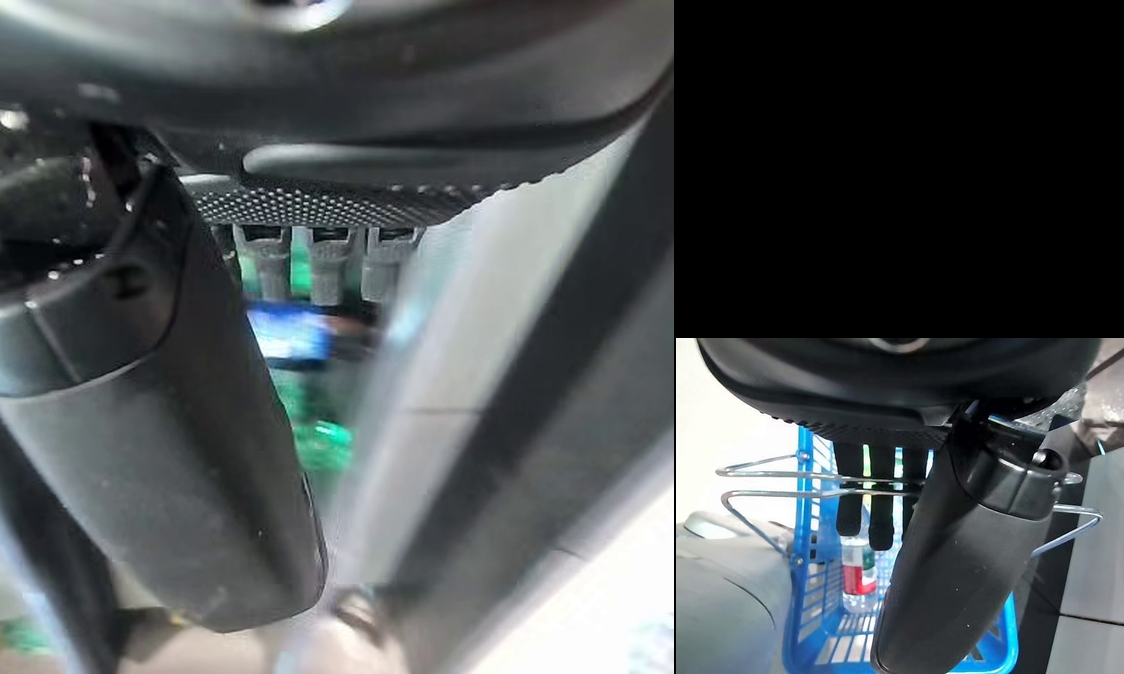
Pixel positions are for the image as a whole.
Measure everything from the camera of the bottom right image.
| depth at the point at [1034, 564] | 759 millimetres |
